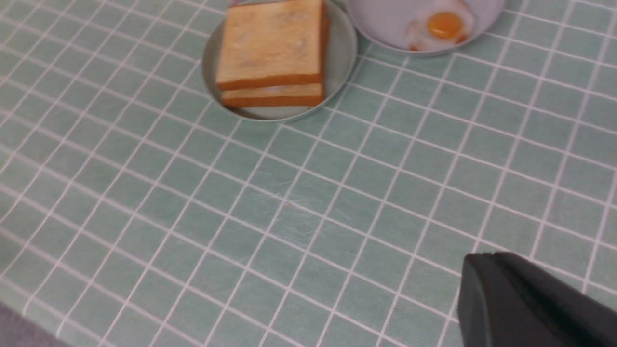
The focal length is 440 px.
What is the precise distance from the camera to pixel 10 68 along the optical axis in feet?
1.99

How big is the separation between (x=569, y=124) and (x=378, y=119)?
0.19 metres

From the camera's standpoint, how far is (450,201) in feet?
1.43

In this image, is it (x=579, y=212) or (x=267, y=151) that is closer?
(x=579, y=212)

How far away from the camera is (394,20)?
21.21 inches

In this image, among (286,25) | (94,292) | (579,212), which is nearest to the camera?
(579,212)

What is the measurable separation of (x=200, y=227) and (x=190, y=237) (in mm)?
14

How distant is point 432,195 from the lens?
442mm

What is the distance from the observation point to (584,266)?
393mm

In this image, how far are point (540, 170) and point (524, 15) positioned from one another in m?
0.20

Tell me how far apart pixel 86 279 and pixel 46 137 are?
20.3 cm

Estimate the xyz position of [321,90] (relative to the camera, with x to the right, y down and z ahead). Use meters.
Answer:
(0.004, -0.101, 0.487)

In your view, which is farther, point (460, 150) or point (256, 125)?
point (256, 125)

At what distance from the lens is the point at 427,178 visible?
45.0 cm

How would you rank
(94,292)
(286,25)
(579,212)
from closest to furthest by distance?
(579,212), (94,292), (286,25)

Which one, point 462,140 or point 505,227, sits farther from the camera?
point 462,140

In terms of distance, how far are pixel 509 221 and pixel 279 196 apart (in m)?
0.23

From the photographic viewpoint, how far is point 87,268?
0.46 m

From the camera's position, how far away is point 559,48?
492 millimetres

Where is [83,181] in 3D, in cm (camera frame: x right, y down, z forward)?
(-27.2, 0.1, 51.0)

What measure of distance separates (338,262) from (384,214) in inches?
2.67

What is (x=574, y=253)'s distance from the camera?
15.73 inches

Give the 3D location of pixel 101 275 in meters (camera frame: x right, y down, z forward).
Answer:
(-0.224, 0.098, 0.457)
